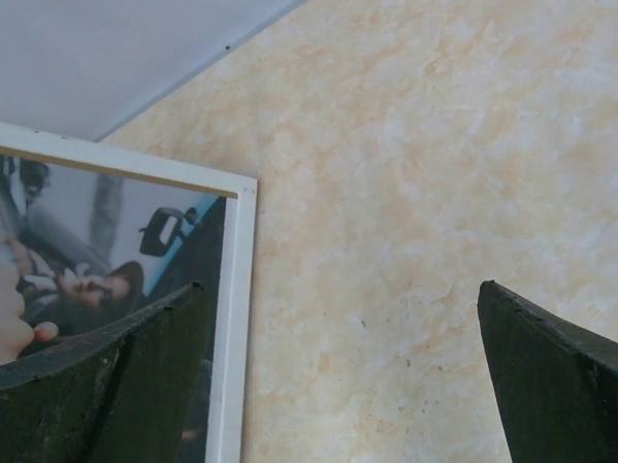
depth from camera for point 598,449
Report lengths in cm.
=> 7.3 cm
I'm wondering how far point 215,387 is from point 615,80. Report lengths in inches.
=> 18.3 in
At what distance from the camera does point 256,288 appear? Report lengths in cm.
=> 50.6 cm
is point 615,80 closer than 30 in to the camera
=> yes
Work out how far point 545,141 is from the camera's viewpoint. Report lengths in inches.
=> 14.2 in
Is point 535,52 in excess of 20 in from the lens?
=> no
